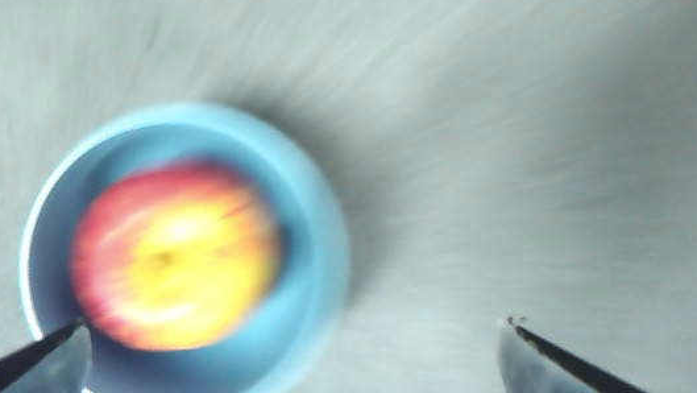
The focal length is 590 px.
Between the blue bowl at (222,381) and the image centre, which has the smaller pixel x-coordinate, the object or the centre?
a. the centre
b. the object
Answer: b
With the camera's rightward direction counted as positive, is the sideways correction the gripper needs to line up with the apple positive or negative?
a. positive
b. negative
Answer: b
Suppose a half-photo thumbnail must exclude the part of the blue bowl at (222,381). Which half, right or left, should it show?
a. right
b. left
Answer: a
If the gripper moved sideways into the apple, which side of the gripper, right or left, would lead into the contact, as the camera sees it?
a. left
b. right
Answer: a
